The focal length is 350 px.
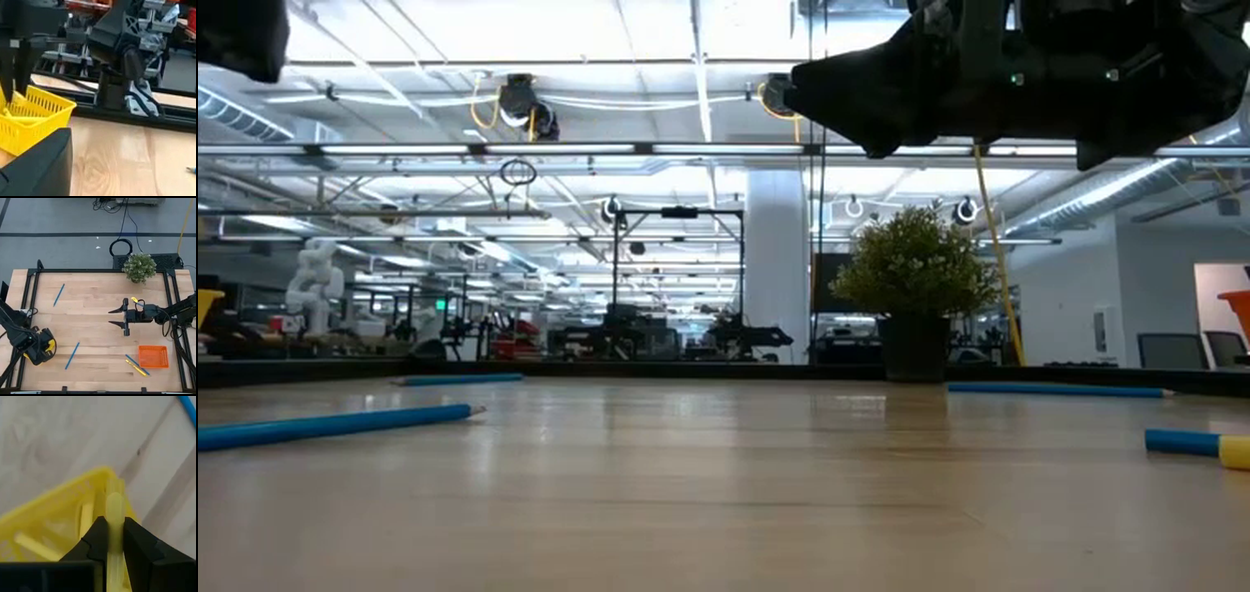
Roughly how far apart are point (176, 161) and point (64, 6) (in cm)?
27.9

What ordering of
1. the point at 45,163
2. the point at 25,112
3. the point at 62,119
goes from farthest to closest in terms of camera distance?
the point at 25,112
the point at 62,119
the point at 45,163

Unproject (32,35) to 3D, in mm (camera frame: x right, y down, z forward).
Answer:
(-75, -72, 395)

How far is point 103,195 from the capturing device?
1.361 feet

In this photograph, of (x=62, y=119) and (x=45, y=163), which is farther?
(x=62, y=119)

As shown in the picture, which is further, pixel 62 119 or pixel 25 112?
pixel 25 112

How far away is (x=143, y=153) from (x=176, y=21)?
1.758 metres

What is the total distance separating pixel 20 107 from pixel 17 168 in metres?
0.492

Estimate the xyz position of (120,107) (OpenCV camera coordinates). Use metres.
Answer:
(0.041, 0.017, 0.620)

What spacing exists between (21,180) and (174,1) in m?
2.229

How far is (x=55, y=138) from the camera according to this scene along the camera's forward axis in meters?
0.096

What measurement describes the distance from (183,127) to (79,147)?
0.666 ft

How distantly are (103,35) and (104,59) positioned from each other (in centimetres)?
4.0

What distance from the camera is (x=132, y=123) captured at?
0.610 metres

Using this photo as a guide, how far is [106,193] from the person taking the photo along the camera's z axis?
420 millimetres

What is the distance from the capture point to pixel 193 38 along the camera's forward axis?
7.268 ft

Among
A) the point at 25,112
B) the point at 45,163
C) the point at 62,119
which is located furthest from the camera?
the point at 25,112

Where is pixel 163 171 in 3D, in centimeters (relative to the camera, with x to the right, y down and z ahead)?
(9.1, 10.2, 48.0)

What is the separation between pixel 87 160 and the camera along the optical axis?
0.482 metres

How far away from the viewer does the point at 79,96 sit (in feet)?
2.118

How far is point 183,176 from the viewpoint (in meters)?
0.479

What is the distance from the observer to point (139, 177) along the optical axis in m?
0.461
